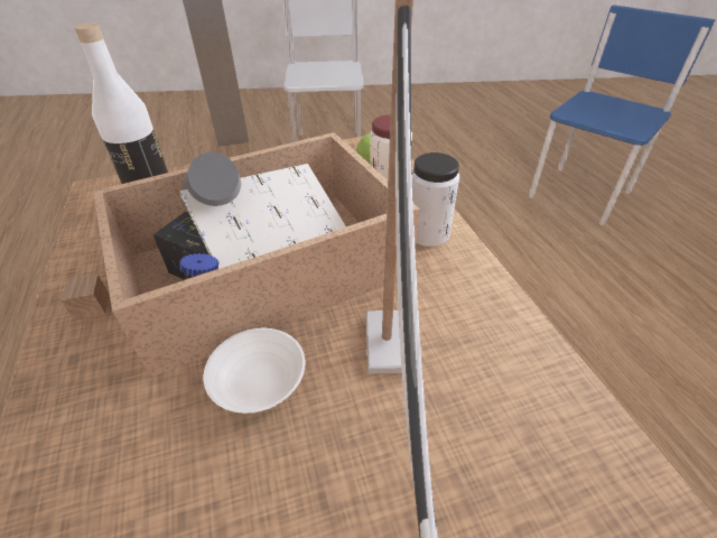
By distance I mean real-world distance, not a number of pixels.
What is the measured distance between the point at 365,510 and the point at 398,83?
15.00 inches

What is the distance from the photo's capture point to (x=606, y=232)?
215.2 cm

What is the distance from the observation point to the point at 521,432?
47.7 cm

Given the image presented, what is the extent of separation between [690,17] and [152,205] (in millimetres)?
2329

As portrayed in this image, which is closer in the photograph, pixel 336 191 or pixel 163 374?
pixel 163 374

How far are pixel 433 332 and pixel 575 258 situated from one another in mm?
1697

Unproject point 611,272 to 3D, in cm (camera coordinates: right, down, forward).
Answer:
(111.9, 1.7, 194.0)

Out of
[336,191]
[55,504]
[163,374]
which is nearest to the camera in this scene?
[55,504]

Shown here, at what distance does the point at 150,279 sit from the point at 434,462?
47.6 cm

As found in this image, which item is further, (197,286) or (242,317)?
(242,317)

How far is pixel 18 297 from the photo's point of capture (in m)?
1.866

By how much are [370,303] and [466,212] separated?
1790mm

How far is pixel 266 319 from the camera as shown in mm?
569

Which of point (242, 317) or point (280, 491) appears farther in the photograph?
point (242, 317)

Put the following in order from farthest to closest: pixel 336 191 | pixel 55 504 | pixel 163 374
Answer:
pixel 336 191
pixel 163 374
pixel 55 504

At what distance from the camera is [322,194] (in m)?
0.672

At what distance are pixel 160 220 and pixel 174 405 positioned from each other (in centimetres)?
30.9

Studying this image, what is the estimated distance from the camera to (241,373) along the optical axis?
1.743 feet

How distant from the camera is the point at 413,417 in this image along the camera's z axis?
0.276m

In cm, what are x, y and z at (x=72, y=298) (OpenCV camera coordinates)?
(-37.8, 3.9, 57.9)

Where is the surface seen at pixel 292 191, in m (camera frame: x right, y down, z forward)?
(-0.098, -0.117, 0.656)

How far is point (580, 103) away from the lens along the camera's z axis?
2.171 meters

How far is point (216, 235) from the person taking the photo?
57.7 centimetres
